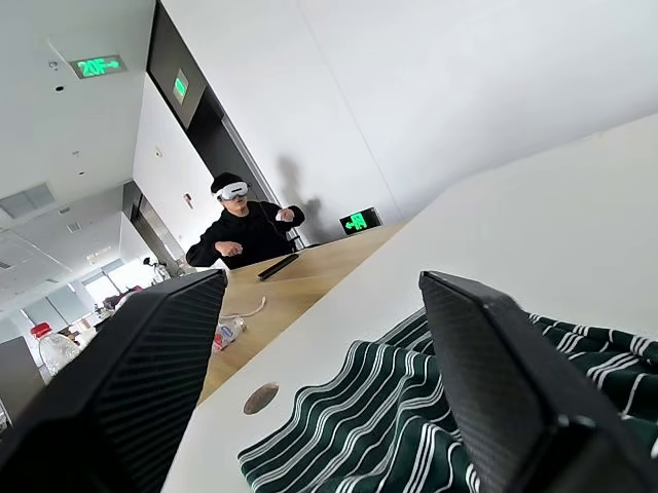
Q: Which of these is closer to the viewer: the point at (239, 466) or the point at (332, 298)? Answer in a sentence.
A: The point at (239, 466) is nearer.
Q: What distance separates the point at (439, 404) from the point at (181, 410)? Round it. Tell me briefly.
A: Estimated: 21 cm.
Q: Seen from the camera, which is farther off, the point at (181, 410) or the point at (259, 364)? Answer in a sentence.
A: That would be the point at (259, 364).
Q: Which of the point at (271, 361) and the point at (421, 443) is at the front, depth-wise? Answer in a sentence.
A: That's the point at (421, 443).
Q: Please tell me the depth of the point at (439, 404) as seen from the camera. Round it. Tell me briefly.
A: Approximately 23 cm.
Q: Give me the direct distance from the point at (239, 466) to the point at (259, 364). Round it. Answer in a sentence.
A: That's roughly 18 cm.
